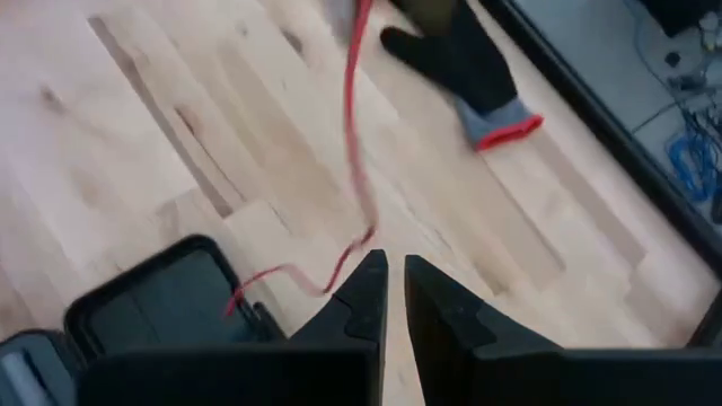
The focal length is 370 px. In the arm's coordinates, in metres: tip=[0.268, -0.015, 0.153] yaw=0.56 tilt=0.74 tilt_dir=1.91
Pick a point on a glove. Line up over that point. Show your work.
Glove: at (455, 55)
Where the gripper would land: (332, 310)
Gap right in the image: about 0.108 m
Gap up in the image: about 0.234 m
Image right, in the arm's axes = (cos(yaw), sin(yaw)) = (cos(0.56), sin(0.56)) = (0.847, 0.531)
Image up, in the arm's axes = (-sin(yaw), cos(yaw)) = (-0.531, 0.847)
Move = gap right * image right + gap up * image up = 0.108 * (0.847, 0.531) + 0.234 * (-0.531, 0.847) = (-0.033, 0.256) m
New position = tip + move = (0.268, -0.015) + (-0.033, 0.256) = (0.235, 0.241) m
Distance to move = sqrt((-0.033)^2 + 0.256^2) = 0.258 m
Lined up before the move (within 0.02 m)? 0.258 >= 0.02, so no
